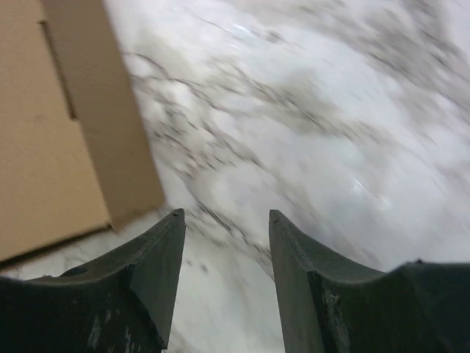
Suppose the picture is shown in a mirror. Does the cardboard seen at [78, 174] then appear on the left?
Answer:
No.
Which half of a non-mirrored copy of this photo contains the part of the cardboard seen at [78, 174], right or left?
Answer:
Left.
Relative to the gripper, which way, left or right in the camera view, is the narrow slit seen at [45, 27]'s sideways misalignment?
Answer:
Left.
